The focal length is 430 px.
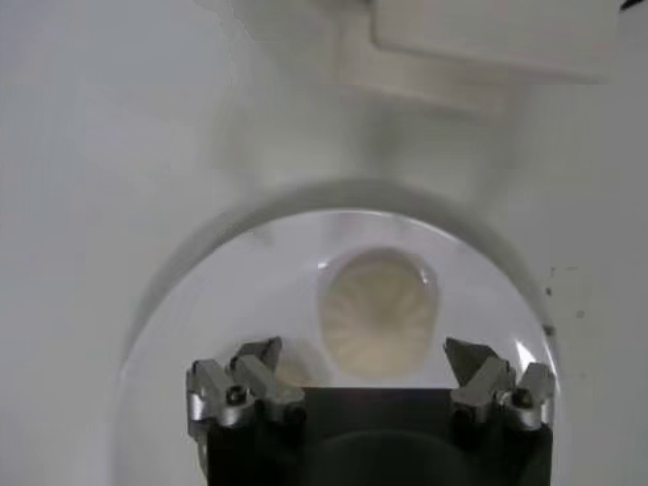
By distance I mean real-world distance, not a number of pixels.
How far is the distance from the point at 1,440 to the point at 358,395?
0.269 metres

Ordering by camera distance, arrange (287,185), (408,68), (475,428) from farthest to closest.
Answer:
(287,185), (408,68), (475,428)

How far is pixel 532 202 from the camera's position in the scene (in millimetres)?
314

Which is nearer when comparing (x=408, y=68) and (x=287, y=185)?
(x=408, y=68)

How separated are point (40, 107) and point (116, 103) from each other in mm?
49

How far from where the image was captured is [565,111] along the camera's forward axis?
1.037 ft

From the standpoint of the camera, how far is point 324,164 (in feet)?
0.998

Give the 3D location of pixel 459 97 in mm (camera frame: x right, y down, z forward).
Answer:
(99, -106, 310)

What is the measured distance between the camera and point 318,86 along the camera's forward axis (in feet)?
0.998

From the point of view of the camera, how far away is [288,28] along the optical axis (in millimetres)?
303

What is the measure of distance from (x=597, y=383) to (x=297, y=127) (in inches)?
11.58

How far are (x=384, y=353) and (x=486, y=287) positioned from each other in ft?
0.285

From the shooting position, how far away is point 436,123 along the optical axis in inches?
12.19

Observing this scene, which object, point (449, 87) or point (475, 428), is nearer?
point (475, 428)

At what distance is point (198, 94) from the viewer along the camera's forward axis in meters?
0.300

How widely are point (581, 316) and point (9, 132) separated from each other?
42.2 cm

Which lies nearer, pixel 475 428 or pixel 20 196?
pixel 475 428

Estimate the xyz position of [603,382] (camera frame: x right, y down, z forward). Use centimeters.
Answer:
(21.3, 10.6, 31.7)

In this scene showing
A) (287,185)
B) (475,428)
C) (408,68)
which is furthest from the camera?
(287,185)

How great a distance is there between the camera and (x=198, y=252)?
0.981 feet

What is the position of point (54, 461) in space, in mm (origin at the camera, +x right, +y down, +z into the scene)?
(-178, 145, 292)

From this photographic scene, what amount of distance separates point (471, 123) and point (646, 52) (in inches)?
6.04

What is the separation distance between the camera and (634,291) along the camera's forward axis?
0.320 m
